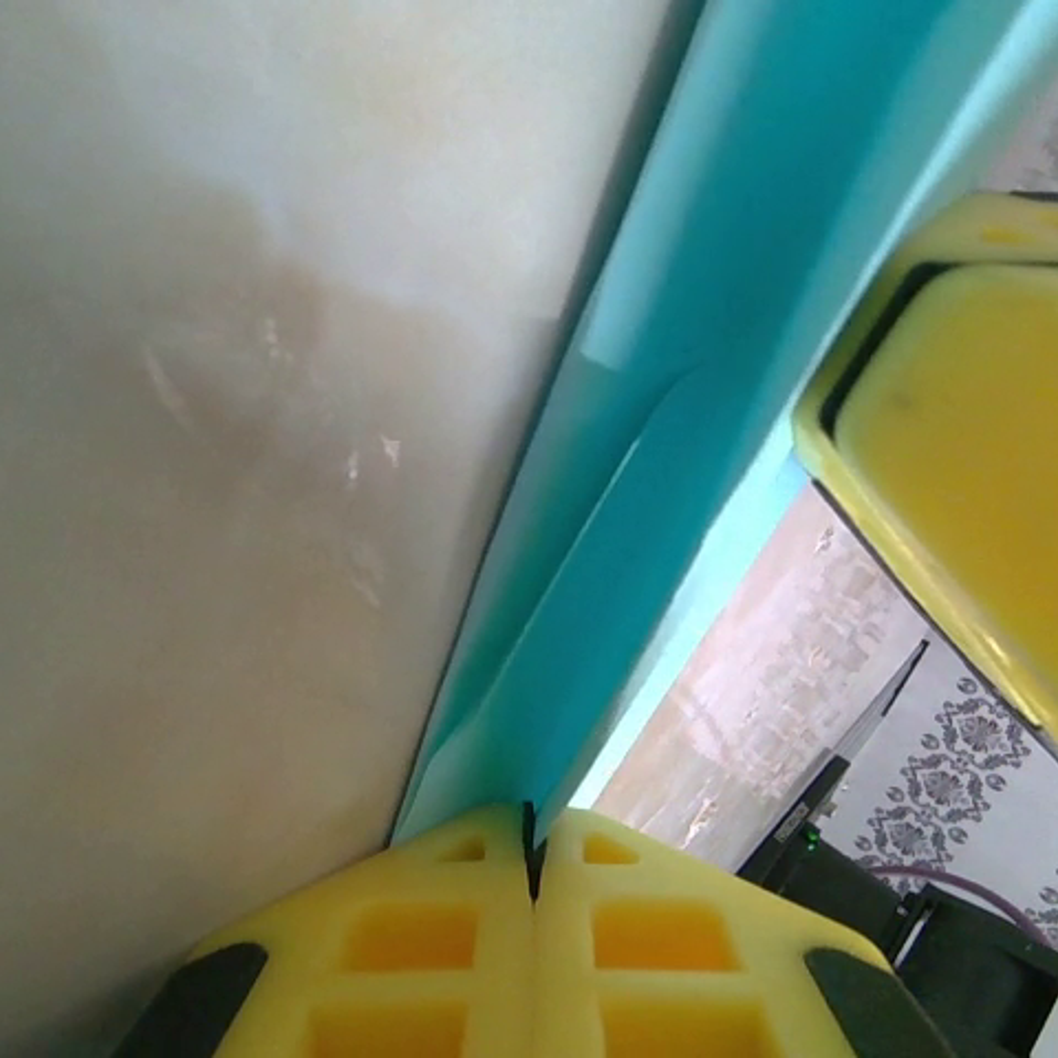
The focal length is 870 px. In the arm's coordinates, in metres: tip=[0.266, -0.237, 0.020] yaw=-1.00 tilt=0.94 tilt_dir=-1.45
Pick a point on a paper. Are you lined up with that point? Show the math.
Paper: at (719, 287)
Where the gripper would land, going straight down: (480, 809)
Offset right in the picture ≈ 0.019 m
Offset up in the picture ≈ 0.061 m
Picture right, in the arm's axes = (cos(yaw), sin(yaw)) = (cos(-1.00), sin(-1.00)) = (0.540, -0.841)
Picture up, in the arm's axes = (-sin(yaw), cos(yaw)) = (0.841, 0.540)
Move = offset right × picture right + offset up × picture up = 0.019 × (0.540, -0.841) + 0.061 × (0.841, 0.540) = (0.062, 0.017) m
Goal = tip + move = (0.266, -0.237) + (0.062, 0.017) = (0.328, -0.220) m
Distance to move = √(0.062² + 0.017²) = 0.064 m
Lined up (within 0.02 m)? 0.064 ≥ 0.02, so no
